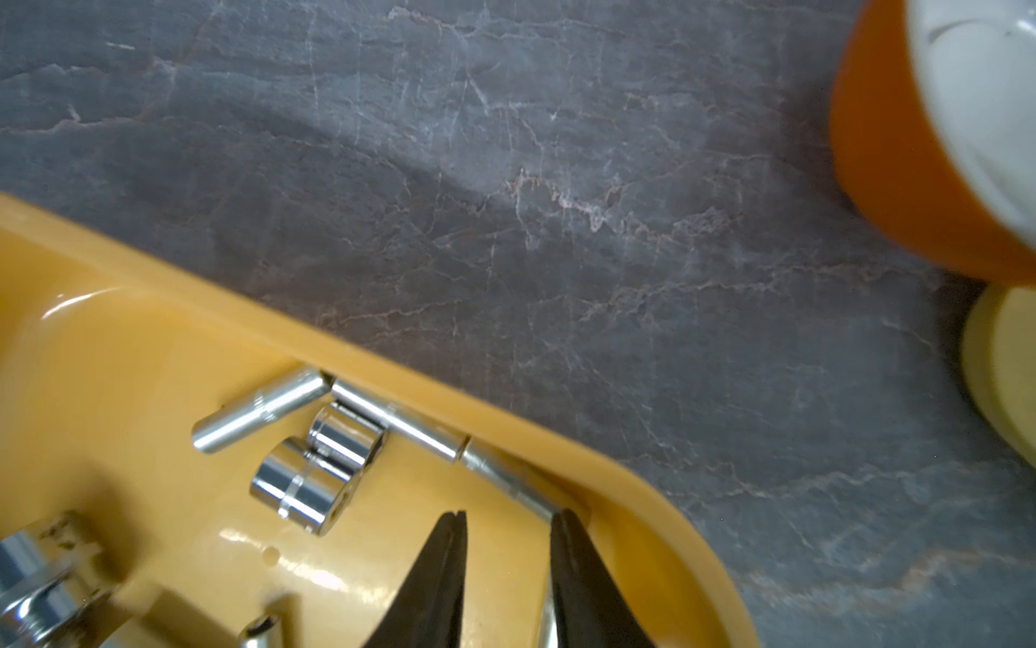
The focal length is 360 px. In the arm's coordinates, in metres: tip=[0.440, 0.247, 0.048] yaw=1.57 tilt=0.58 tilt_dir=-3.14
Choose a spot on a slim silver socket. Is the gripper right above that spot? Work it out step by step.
Slim silver socket: at (506, 477)
Spot straight below the gripper: (509, 500)
Gap right in the picture ≈ -0.001 m
Gap up in the picture ≈ 0.007 m
Picture right, in the arm's axes = (cos(yaw), sin(yaw)) = (cos(1.57), sin(1.57)) = (0.001, 1.000)
Picture up, in the arm's axes = (-sin(yaw), cos(yaw)) = (-1.000, 0.001)
Move = gap right × picture right + gap up × picture up = -0.001 × (0.001, 1.000) + 0.007 × (-1.000, 0.001) = (-0.007, -0.001) m
Target = tip + move = (0.440, 0.247) + (-0.007, -0.001) = (0.433, 0.246) m
Length of the move = √((-0.007)² + (-0.001)²) = 0.007 m
Lined up (within 0.02 m)? 0.007 < 0.02, so yes
